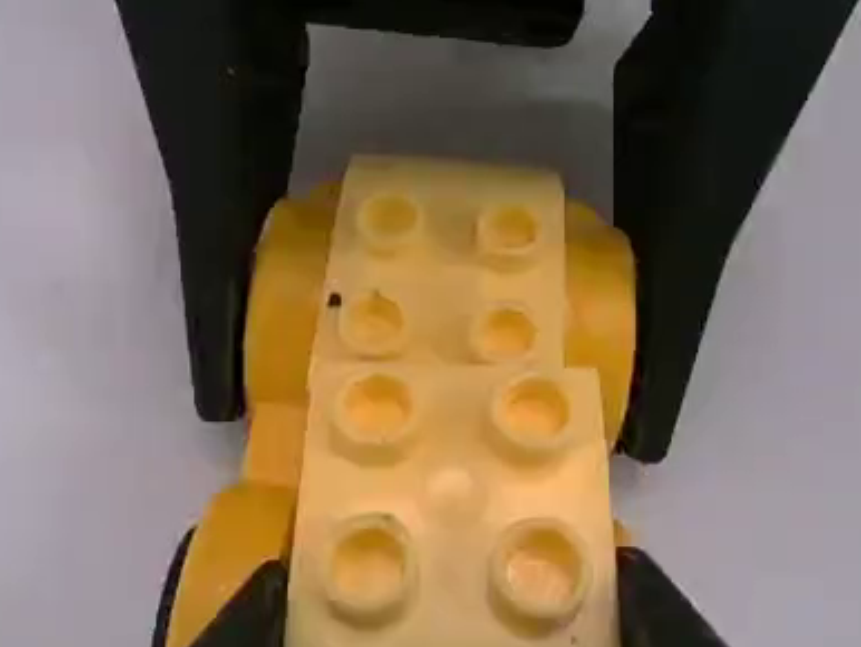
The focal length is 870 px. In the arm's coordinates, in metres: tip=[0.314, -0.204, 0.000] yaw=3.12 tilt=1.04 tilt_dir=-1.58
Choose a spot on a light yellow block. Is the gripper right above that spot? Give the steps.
Light yellow block: pixel (453, 619)
Going straight down, the gripper lands at: (454, 603)
Gap right in the image ≈ 0.000 m
Gap up in the image ≈ -0.004 m
Image right, in the arm's axes = (cos(yaw), sin(yaw)) = (cos(3.12), sin(3.12)) = (-1.000, 0.022)
Image up, in the arm's axes = (-sin(yaw), cos(yaw)) = (-0.022, -1.000)
Move = gap right * image right + gap up * image up = 0.000 * (-1.000, 0.022) + (-0.004) * (-0.022, -1.000) = (0.000, 0.004) m
New position = tip + move = (0.314, -0.204) + (0.000, 0.004) = (0.314, -0.200) m
Length of the move = sqrt(0.000^2 + 0.004^2) = 0.004 m
Lined up (within 0.02 m)? 0.004 < 0.02, so yes
